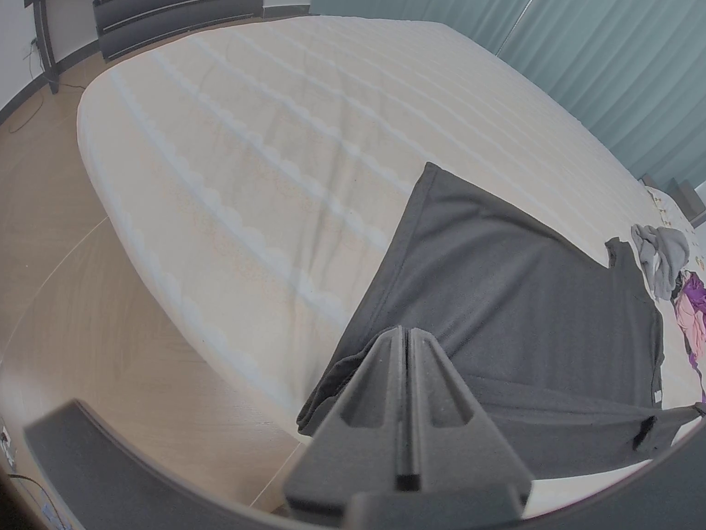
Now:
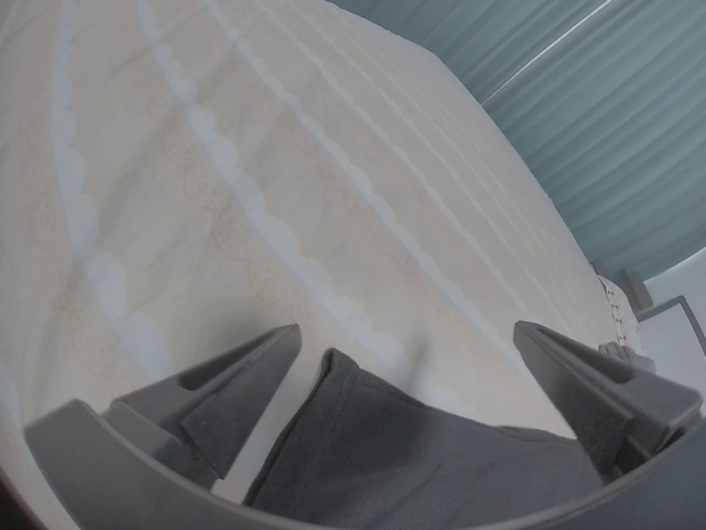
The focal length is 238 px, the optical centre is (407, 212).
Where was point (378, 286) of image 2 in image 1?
[438, 149]
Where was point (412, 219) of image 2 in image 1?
[448, 127]
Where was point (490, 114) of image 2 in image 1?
[508, 61]
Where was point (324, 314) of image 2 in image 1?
[420, 154]
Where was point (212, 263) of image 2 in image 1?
[380, 140]
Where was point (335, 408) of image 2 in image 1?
[431, 178]
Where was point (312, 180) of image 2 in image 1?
[400, 116]
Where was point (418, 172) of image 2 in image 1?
[447, 108]
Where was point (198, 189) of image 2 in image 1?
[365, 122]
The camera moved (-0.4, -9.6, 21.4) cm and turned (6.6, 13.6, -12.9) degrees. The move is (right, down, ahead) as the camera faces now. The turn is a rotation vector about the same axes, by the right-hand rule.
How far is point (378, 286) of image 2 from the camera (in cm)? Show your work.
Same point in image 1: (438, 149)
Lens distortion: small
With the camera's turn undone = (438, 149) rotated by (-6.6, -13.6, 12.9) degrees = (391, 180)
Shift in y = 180 - 286 = -106 px
Pixels from centre = 180 - 212 = -32 px
Depth = (focal length * move down - pixels from centre * move ahead) / shift = (238 * (-9.6) - (-32) * 21.4) / (-106) = (-2284.8 - (-684.8)) / (-106) = -1600 / (-106) = 15.1 cm
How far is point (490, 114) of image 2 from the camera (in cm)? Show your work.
Same point in image 1: (508, 61)
Lens distortion: too large to triangulate
Depth by eye: about 130.6 cm
